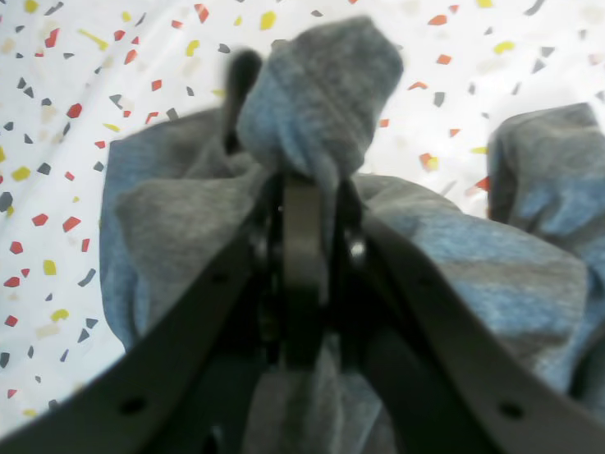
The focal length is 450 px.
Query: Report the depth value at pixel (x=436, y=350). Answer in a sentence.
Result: Its depth is about 6.5 cm.
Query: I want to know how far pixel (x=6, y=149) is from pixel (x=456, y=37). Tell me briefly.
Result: About 32.0 cm.
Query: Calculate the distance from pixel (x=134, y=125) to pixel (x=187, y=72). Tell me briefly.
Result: Straight line: 5.1 cm.
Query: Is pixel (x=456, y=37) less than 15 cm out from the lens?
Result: No.
